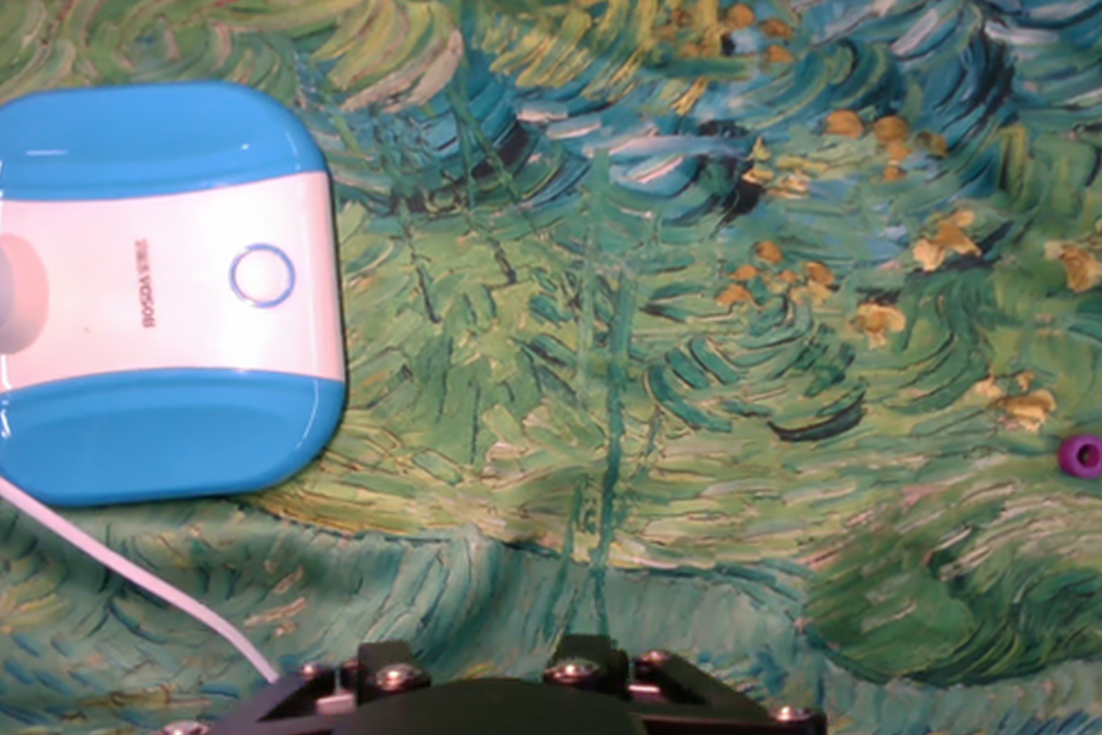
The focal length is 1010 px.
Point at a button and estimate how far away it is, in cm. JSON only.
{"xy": [262, 276], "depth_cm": 41.7}
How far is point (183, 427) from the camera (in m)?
0.42
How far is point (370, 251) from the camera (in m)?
0.45
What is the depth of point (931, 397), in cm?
45.8
